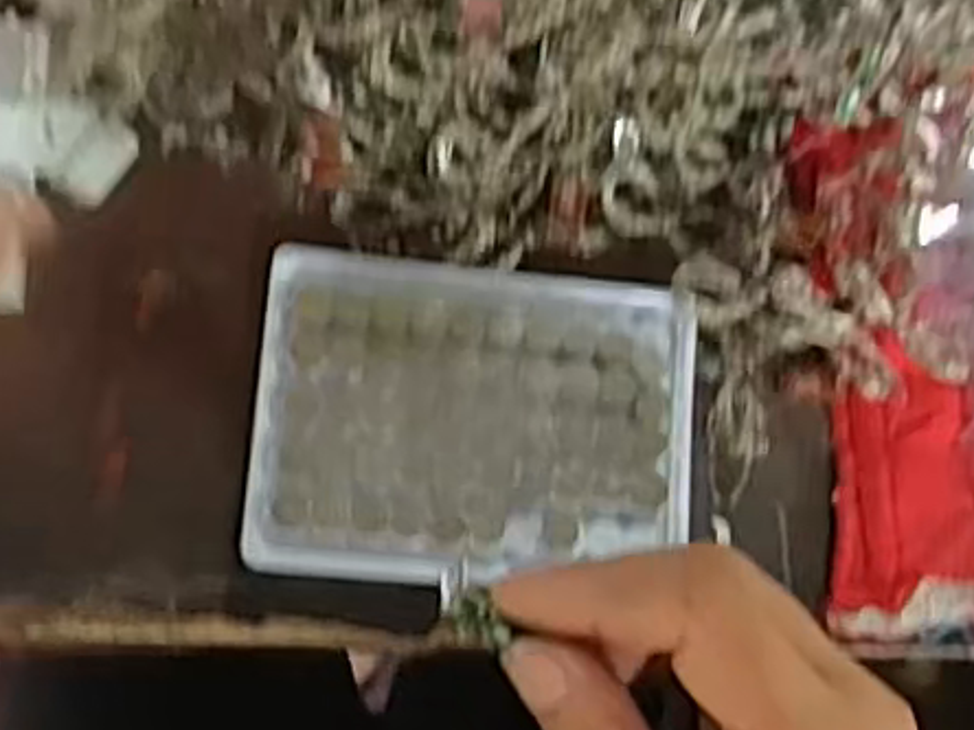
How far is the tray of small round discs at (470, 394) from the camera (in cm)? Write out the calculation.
Opposite edges: (251, 417), (694, 414)
True size ≈ 13.2 cm
Apparent size = sqrt((694 - 251)^2 + (417 - 414)^2) = 443 px
Focal length ≈ 1260 px
Depth = focal length * true size / apparent size = 1260 * 13.2 / 443 = 37.5 cm
